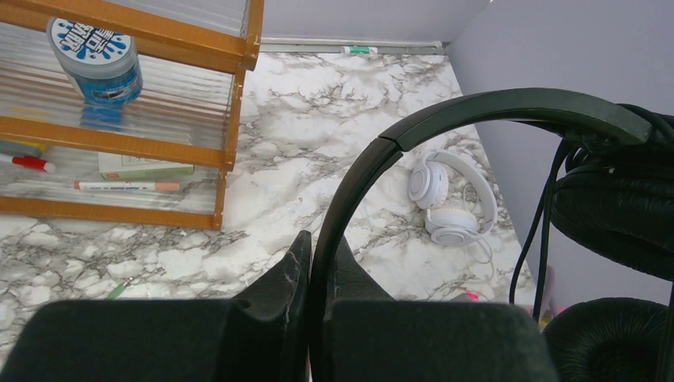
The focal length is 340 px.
The surface at (246, 40) or the surface at (356, 32): which one is farther away from the camera? Reply in plain English.
Of the surface at (246, 40) and the surface at (356, 32), the one with the larger depth is the surface at (356, 32).
The surface at (393, 133) or the surface at (298, 92): which one is farther away from the camera? Reply in plain English.
Of the surface at (393, 133) and the surface at (298, 92), the one with the larger depth is the surface at (298, 92).
The surface at (623, 189) or the surface at (253, 337): which one is farther away from the camera? Reply in plain English.
Of the surface at (623, 189) and the surface at (253, 337), the one with the larger depth is the surface at (623, 189).
From where this photo was taken, how far away is the surface at (99, 18) in inches? Reply in plain English.
The distance from the camera to the surface at (99, 18) comes out to 9.4 in.
What's the straight distance from the surface at (246, 40) over to the surface at (298, 92) in inches? Reply in plain English.
The surface at (246, 40) and the surface at (298, 92) are 14.6 in apart.
Any idea how far the surface at (253, 337) is from the surface at (623, 189) in inches? Reply in plain English.
From the surface at (253, 337) to the surface at (623, 189) it is 5.2 in.
how far the surface at (356, 32) from the surface at (393, 133)
[inches] Reply in plain English.
distance from the surface at (356, 32) to the surface at (393, 133) is roughly 27.4 in
